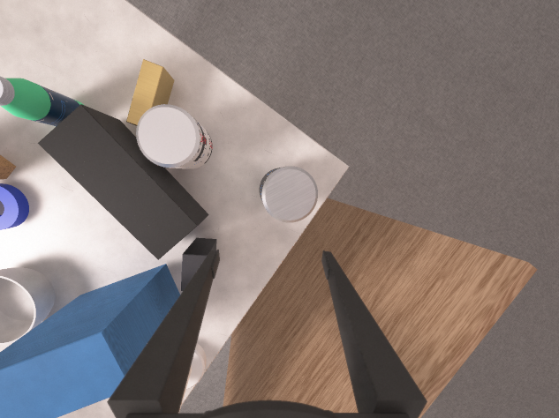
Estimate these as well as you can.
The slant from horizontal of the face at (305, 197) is 0 deg.
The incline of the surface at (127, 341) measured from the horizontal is 90 deg.
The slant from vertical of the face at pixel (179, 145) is 90 deg.
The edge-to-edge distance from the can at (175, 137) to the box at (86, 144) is 0.016 metres.
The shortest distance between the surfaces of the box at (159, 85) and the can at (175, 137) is 0.012 metres.
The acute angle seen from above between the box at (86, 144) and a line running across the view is 50 deg.
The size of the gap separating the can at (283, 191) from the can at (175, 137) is 0.091 metres.
